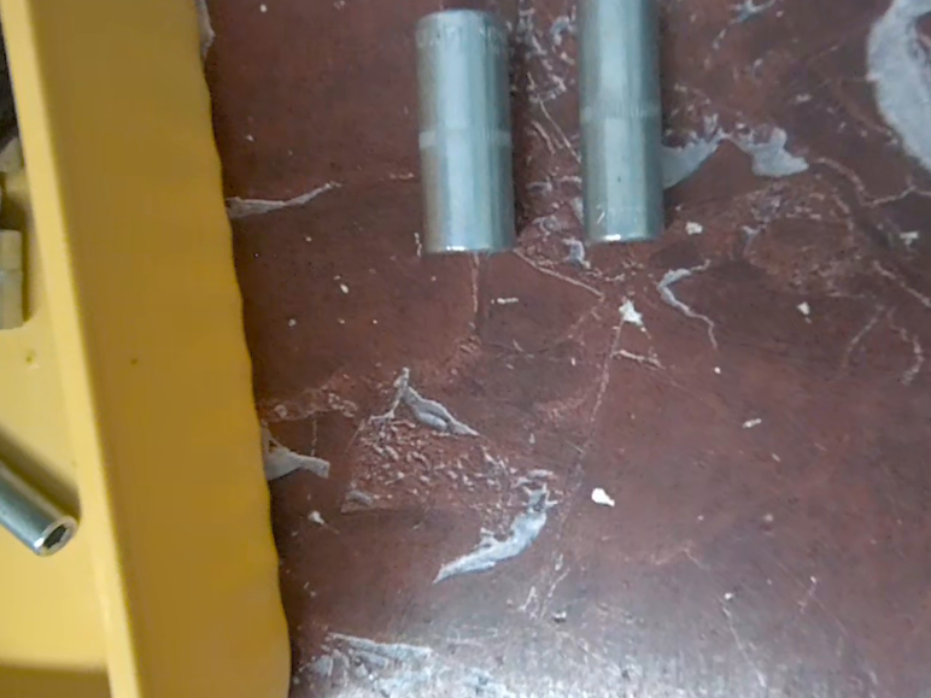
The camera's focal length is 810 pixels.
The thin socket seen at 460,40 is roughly 1.9 centimetres across.
